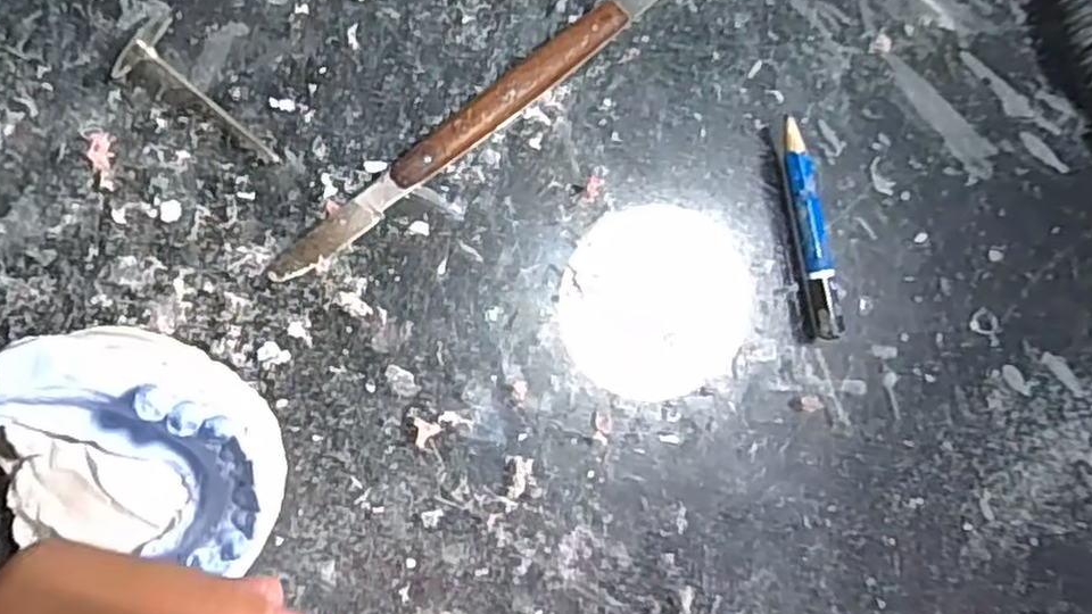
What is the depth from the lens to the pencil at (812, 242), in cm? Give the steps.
Edge pixels: (790, 116), (827, 340)
Real size across the line of sight ≈ 6.8 cm
Size in pixels = √((827 − 790)² + (340 − 116)²) = 227 px
Focal length ≈ 800 px
Distance from the camera = focal length × real size / size in pixels = 800 × 6.8 / 227 = 24.0 cm
